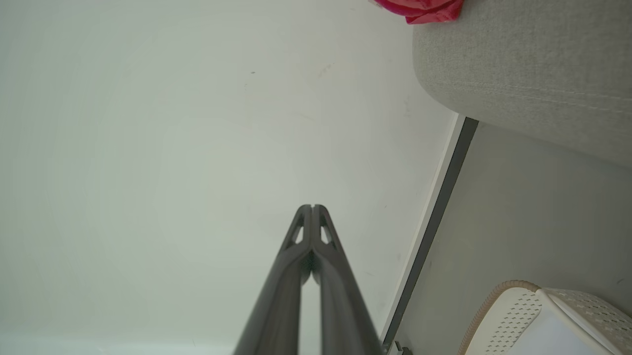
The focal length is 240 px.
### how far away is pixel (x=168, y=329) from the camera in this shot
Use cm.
Around 93.6 centimetres.

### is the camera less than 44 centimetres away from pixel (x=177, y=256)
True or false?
false

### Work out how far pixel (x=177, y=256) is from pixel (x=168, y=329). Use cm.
Close to 39.4 centimetres.

